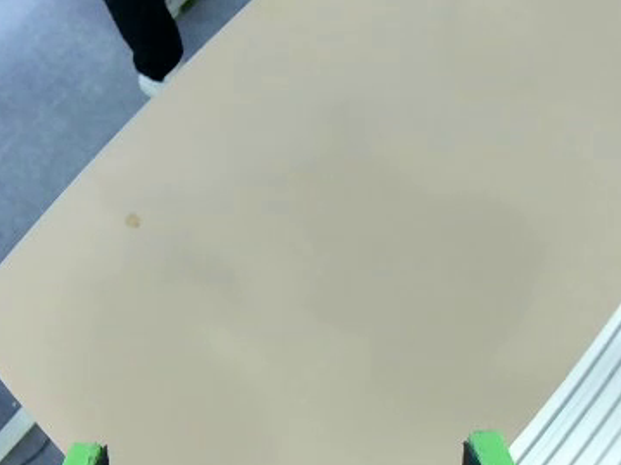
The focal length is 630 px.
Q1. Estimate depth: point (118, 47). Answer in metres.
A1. Approximately 1.854 m

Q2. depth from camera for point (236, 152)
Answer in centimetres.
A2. Approximately 74.5 cm

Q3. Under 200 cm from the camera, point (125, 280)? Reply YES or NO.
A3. YES

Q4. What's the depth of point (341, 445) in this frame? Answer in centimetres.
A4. Approximately 64.3 cm

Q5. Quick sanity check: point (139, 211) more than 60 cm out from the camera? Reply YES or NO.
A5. YES

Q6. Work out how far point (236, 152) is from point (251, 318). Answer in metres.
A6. Approximately 0.201 m

